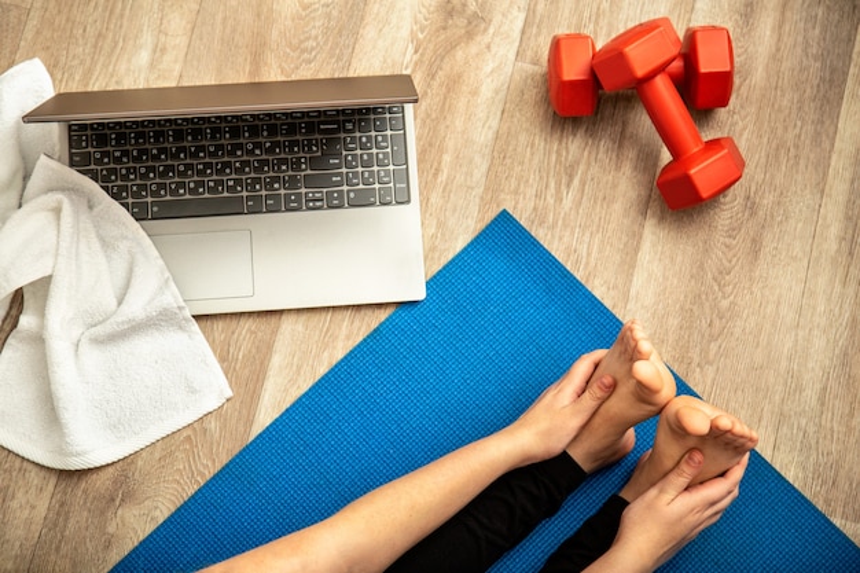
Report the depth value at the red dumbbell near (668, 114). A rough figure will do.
Close to 115 cm.

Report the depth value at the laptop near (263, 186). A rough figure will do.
Close to 116 cm.

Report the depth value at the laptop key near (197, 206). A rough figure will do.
Close to 116 cm.

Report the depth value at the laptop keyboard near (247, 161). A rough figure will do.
Close to 116 cm.

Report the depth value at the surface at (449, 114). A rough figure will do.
Close to 121 cm.

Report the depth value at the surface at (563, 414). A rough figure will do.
Close to 115 cm.

